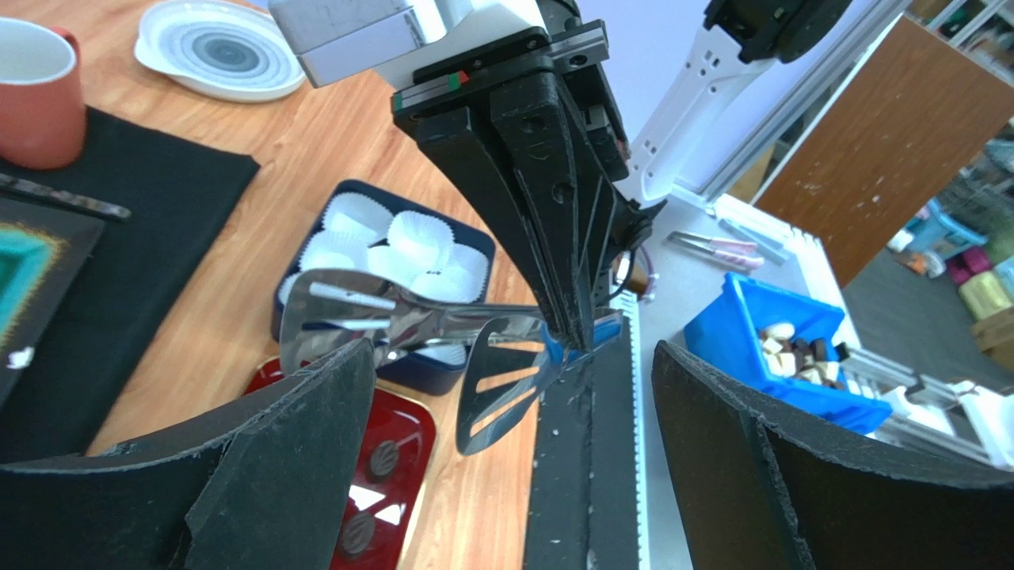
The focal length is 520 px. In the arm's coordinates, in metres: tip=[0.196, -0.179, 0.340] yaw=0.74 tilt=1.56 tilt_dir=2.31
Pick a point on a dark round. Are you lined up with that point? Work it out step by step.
Dark round: at (385, 454)
Going straight down, the gripper lands at: (349, 568)
Error right in the picture ≈ 0.012 m
Error up in the picture ≈ 0.088 m
Picture right, in the arm's axes = (cos(yaw), sin(yaw)) = (cos(0.74), sin(0.74)) = (0.738, 0.674)
Picture up, in the arm's axes = (-sin(yaw), cos(yaw)) = (-0.674, 0.738)
Move = error right * picture right + error up * picture up = 0.012 * (0.738, 0.674) + 0.088 * (-0.674, 0.738) = (-0.050, 0.073) m
New position = tip + move = (0.196, -0.179) + (-0.050, 0.073) = (0.146, -0.106) m
Distance to move = sqrt((-0.050)^2 + 0.073^2) = 0.088 m
Lined up (within 0.02 m)? 0.088 >= 0.02, so no
